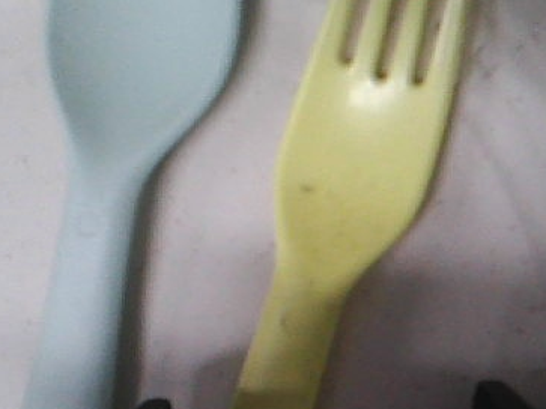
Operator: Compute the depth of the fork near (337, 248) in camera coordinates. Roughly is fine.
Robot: approximately 11 centimetres
